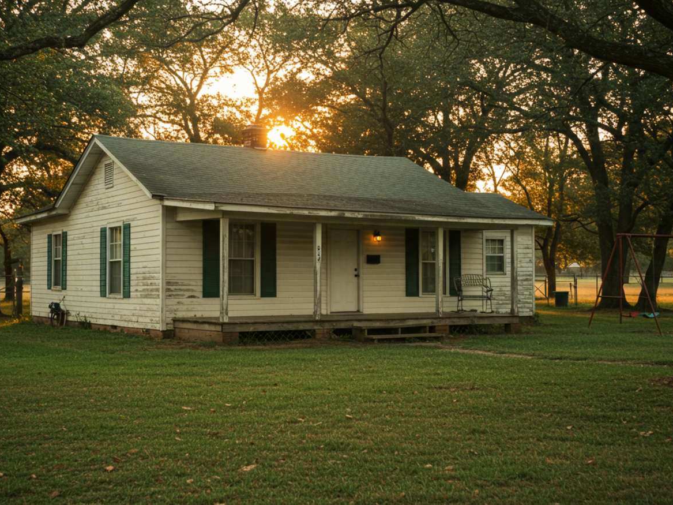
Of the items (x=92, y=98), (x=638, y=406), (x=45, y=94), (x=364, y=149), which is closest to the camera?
(x=638, y=406)

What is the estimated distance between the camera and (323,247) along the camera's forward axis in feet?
57.6

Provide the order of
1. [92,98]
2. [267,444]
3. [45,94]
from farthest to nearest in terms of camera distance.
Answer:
[92,98]
[45,94]
[267,444]

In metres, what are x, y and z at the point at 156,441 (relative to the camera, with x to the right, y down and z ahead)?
(-1.55, 1.63, 6.50)

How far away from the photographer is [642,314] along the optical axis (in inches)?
749

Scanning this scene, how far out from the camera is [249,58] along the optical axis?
119 ft

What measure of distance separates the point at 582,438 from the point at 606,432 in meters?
0.40

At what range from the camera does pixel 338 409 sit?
793 centimetres

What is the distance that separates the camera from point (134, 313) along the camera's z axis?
16.7 m

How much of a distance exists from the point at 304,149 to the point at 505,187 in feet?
50.6

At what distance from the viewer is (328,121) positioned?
34779 mm

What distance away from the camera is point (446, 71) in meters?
24.0

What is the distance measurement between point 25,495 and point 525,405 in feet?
17.0

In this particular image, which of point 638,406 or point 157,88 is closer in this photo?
point 638,406

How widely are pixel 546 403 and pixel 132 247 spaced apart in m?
11.0

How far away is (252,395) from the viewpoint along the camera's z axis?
8.75 metres

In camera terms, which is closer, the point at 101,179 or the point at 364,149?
the point at 101,179

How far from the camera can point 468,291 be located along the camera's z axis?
19.9 meters

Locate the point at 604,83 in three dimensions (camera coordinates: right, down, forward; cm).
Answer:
(820, -518, 2322)

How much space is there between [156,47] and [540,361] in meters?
7.84

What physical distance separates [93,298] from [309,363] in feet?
29.7

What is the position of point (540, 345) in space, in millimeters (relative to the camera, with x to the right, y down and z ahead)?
(3991, 1815, 14798)
